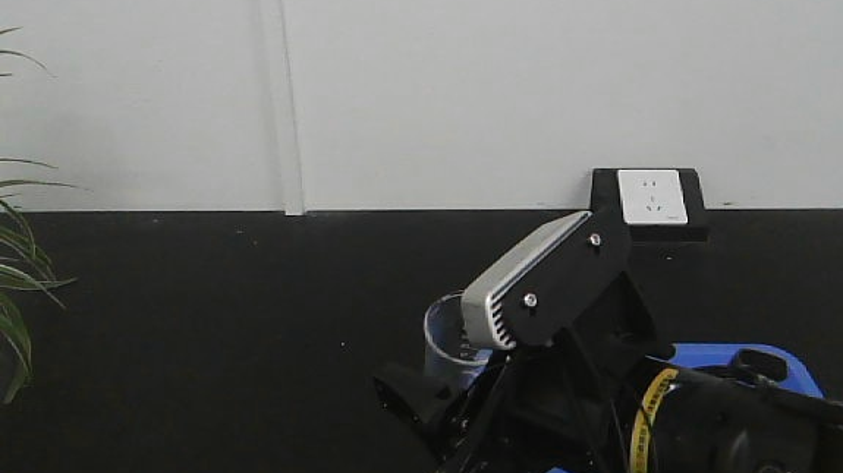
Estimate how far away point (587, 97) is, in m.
0.994
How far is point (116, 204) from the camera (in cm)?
107.0
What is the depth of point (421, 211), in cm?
106.9
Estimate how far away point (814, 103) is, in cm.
101.1
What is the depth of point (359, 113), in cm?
100.3
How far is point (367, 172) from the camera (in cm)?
104.2
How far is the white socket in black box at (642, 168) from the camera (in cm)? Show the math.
Opposite edges: (593, 169), (692, 167)
Real size ≈ 14.3 cm
Size in pixels = √((692 − 593)² + (169 − 167)²) = 99 px
Focal length ≈ 720 px
Distance from the camera = focal length × real size / size in pixels = 720 × 14.3 / 99 = 104.0 cm
